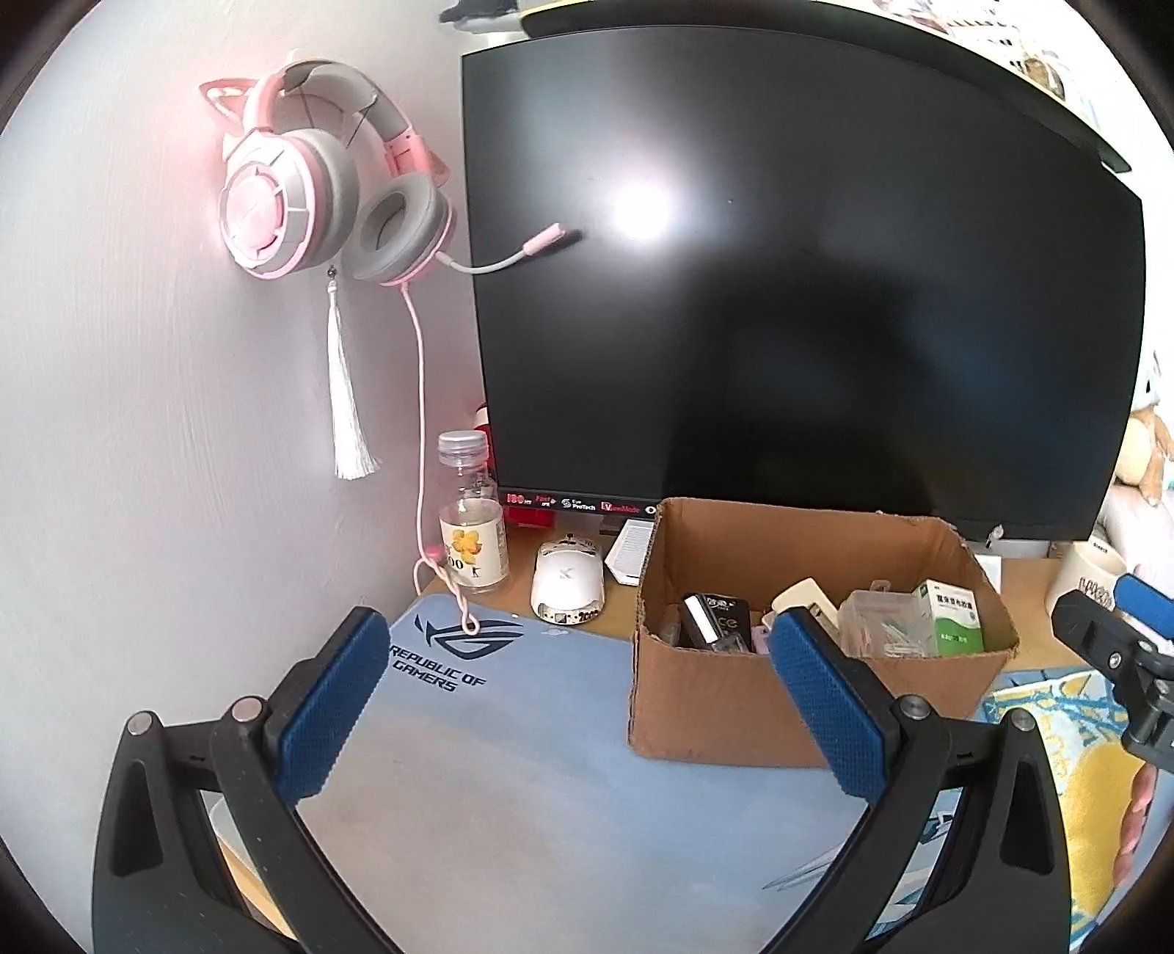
the white tassel vs the pink cat-ear headset @ (291, 213) closest: pink cat-ear headset
the white mouse width (millimetres): 60
